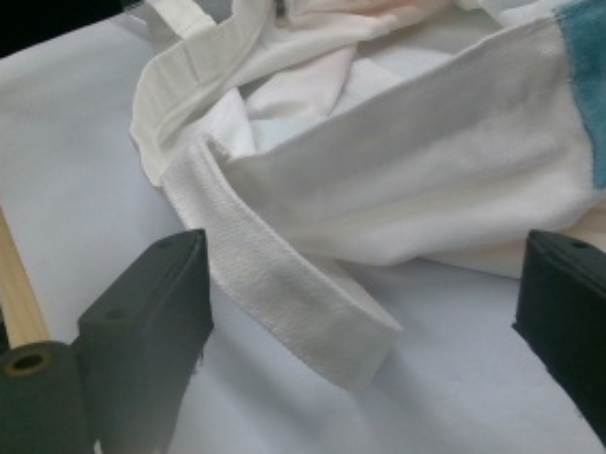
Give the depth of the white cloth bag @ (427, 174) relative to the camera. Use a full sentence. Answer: In this image, the depth of the white cloth bag @ (427, 174) is roughly 16cm.
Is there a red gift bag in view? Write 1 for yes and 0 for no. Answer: 0
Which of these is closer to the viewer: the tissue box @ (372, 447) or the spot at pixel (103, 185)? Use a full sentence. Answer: I can't spot any tissue box.
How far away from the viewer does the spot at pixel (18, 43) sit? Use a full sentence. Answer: From the viewpoint of this photo, the spot at pixel (18, 43) is 106cm away.
